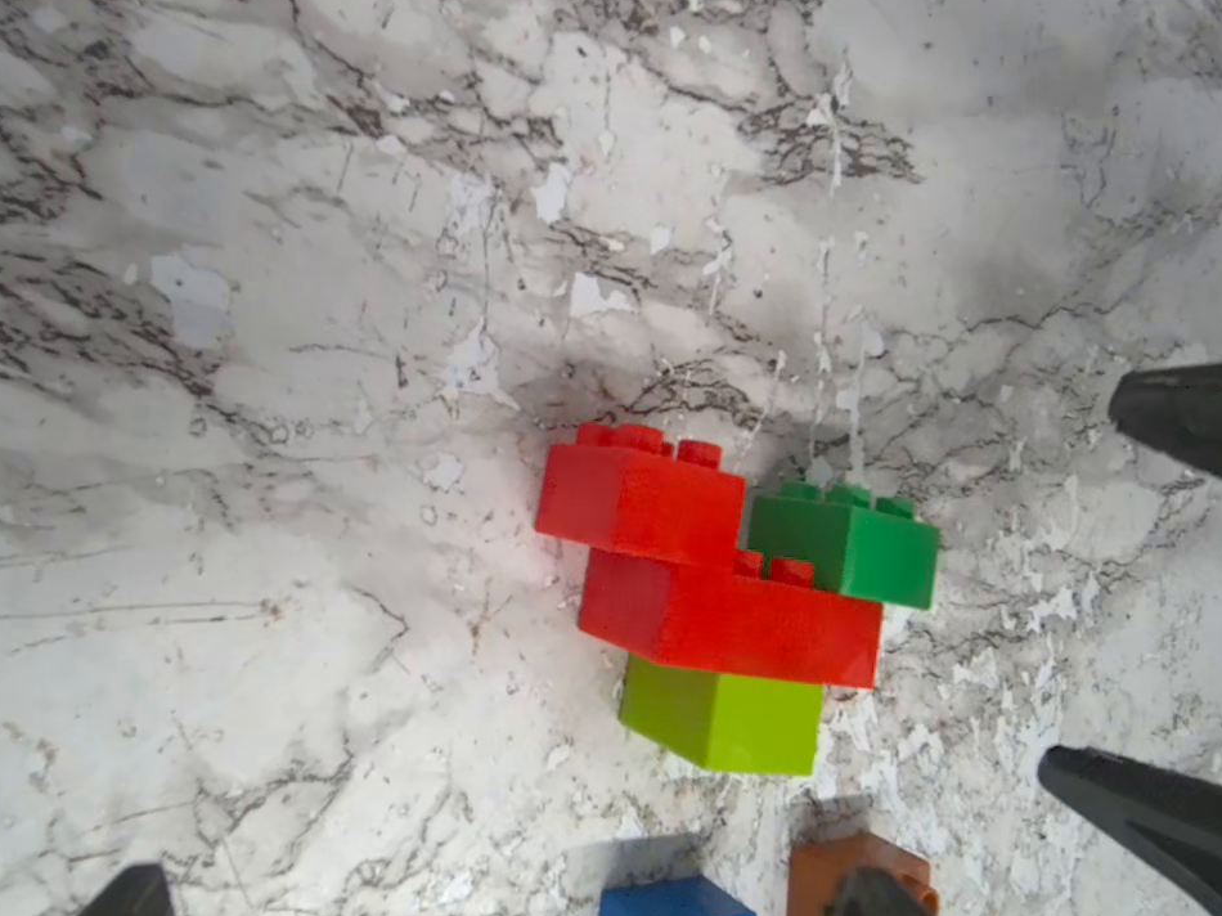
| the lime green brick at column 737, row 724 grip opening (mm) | 19 |
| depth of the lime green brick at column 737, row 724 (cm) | 18.2 |
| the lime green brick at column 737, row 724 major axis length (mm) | 42 |
